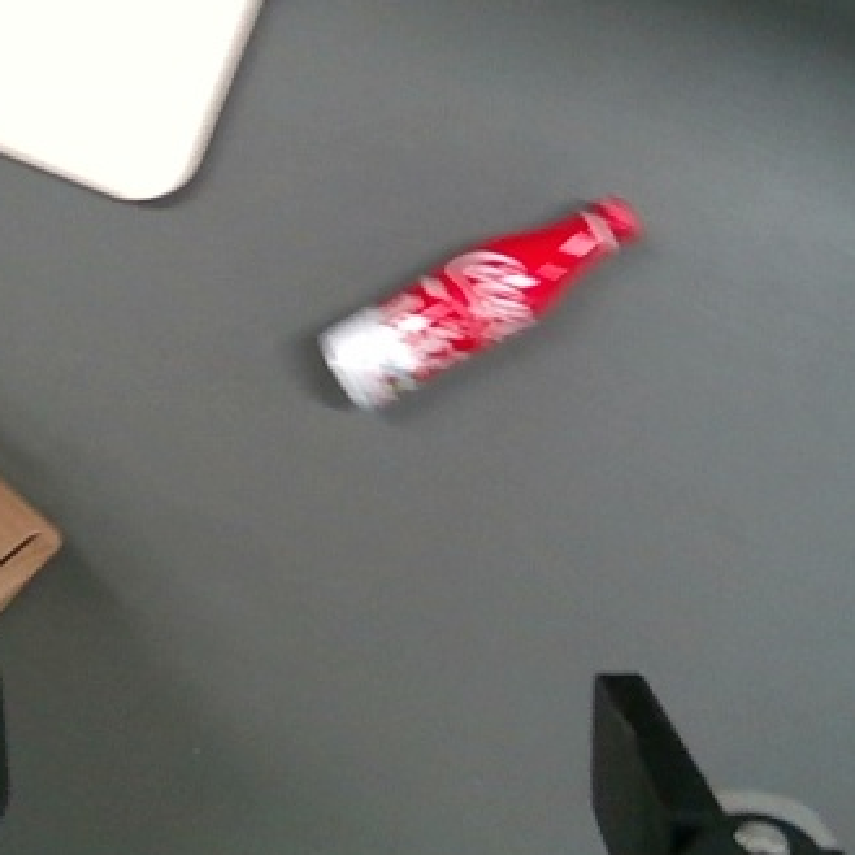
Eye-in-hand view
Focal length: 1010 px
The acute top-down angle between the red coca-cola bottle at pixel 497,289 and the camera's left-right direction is 29°.
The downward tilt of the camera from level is 79°.
